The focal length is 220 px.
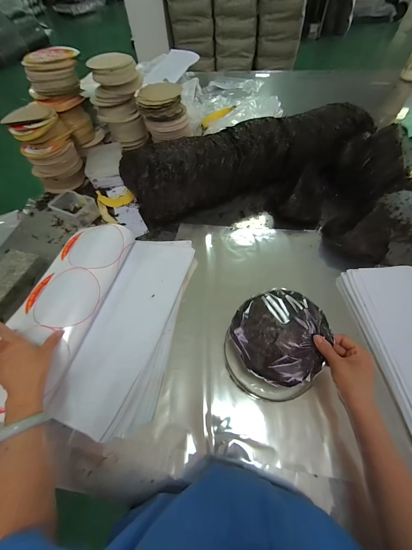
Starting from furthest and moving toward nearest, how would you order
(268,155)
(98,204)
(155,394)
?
(98,204) > (268,155) > (155,394)

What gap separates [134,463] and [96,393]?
5.54 inches

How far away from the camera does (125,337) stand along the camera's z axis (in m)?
0.49

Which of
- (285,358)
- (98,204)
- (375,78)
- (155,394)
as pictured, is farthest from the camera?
(375,78)

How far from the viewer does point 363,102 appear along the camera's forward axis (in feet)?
3.81

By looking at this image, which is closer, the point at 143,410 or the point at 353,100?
the point at 143,410

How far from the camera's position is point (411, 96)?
4.058ft

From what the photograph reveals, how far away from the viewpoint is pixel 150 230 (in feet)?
2.27

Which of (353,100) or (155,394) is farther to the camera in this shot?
(353,100)

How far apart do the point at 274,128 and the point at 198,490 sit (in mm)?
829

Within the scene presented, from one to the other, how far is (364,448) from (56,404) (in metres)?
0.54

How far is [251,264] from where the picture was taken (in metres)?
0.60

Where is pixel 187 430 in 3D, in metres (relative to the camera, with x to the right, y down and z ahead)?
(-0.034, 0.290, 0.412)

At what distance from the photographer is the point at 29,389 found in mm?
342

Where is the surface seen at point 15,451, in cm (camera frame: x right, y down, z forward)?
(-26.1, 24.2, 30.3)

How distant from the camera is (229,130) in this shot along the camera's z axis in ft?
2.17

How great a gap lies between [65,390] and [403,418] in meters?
0.65

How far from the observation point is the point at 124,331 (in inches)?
19.66

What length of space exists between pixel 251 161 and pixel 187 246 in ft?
1.04

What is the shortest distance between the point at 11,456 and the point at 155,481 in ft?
0.74

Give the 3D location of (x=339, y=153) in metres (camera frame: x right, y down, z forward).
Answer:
(0.432, -0.393, 0.715)

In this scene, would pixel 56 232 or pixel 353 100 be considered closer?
pixel 56 232

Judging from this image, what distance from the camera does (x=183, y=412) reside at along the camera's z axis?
426mm
